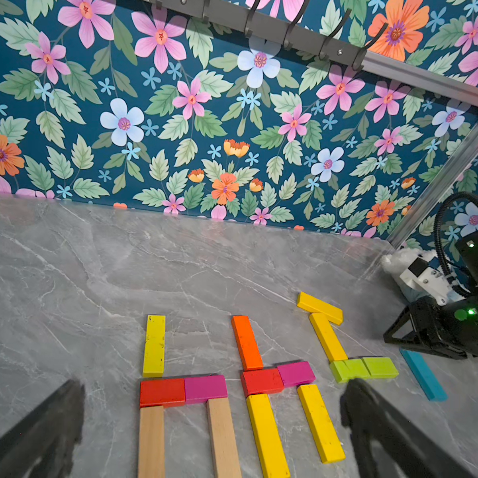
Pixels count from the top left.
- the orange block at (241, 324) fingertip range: 387 mm
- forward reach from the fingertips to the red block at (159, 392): 171 mm
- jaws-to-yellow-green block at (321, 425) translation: right by 145 mm, then down by 304 mm, then forward by 165 mm
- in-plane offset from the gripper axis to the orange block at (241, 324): right by 39 mm, then down by 247 mm
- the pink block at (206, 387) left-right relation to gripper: left
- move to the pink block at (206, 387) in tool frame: left by 18 mm, then down by 258 mm, then forward by 188 mm
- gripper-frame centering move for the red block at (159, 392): left by 81 mm, then down by 243 mm
